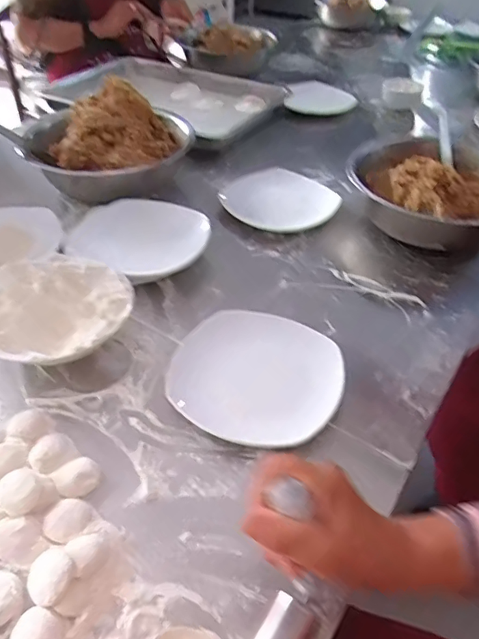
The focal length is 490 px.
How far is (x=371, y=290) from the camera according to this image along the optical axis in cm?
67.0

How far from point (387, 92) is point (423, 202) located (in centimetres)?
60.0

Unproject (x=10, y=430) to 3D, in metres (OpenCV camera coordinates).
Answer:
(-0.225, 0.109, 0.483)

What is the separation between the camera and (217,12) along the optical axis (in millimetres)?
2179

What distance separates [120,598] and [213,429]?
0.527 ft

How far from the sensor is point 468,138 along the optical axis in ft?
3.517

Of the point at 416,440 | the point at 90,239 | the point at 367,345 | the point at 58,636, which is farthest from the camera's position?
the point at 90,239

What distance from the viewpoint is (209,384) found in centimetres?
52.0

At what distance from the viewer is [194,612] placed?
1.235 feet

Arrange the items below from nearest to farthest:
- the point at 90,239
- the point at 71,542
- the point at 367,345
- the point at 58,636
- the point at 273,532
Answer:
1. the point at 273,532
2. the point at 58,636
3. the point at 71,542
4. the point at 367,345
5. the point at 90,239

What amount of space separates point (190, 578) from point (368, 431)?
0.223m

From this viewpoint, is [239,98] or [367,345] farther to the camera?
[239,98]

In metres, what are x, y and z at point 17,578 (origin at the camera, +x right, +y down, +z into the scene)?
(-0.175, 0.205, 0.388)

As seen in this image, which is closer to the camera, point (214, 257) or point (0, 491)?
point (0, 491)

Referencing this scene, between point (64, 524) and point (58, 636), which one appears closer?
point (58, 636)

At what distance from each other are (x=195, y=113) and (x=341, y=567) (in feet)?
3.678

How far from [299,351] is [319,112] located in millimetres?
759

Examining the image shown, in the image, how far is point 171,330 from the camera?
0.603m

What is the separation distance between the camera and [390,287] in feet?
2.233

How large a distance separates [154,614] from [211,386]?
215 mm

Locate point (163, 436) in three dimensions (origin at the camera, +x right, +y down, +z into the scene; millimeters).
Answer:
(-76, 117, 491)

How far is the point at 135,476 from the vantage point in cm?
45.6

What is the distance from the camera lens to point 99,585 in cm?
38.4
